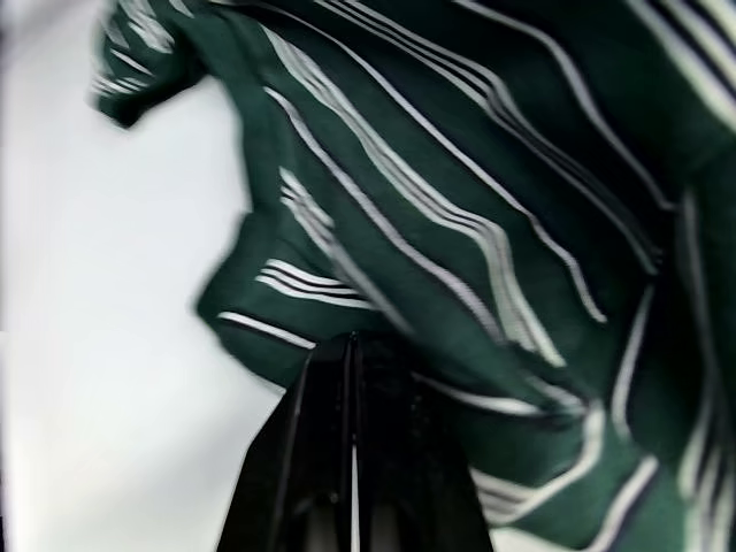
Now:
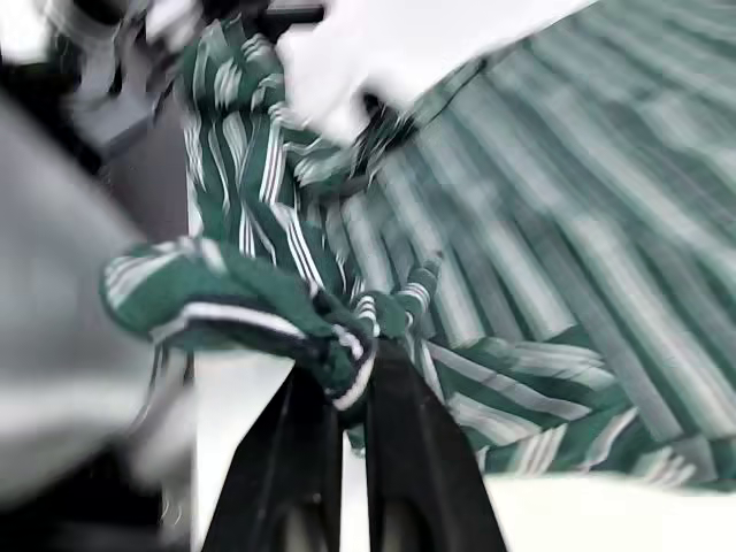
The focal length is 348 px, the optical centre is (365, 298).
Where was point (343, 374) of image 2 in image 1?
moved
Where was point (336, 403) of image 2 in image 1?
moved
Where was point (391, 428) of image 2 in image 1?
on the gripper
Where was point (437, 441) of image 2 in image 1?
on the gripper
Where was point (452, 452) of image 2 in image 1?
on the gripper
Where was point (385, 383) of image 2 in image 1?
on the gripper
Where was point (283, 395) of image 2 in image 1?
on the gripper
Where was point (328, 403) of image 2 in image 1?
on the gripper
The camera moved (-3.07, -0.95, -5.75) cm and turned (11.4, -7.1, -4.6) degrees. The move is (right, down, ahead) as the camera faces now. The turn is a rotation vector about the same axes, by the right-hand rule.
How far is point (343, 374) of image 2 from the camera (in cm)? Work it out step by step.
Same point in image 1: it moved, so can't triangulate
Depth by eye ≈ 6.8 cm
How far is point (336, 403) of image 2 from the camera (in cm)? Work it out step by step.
Same point in image 1: it moved, so can't triangulate
Depth by eye ≈ 6.7 cm
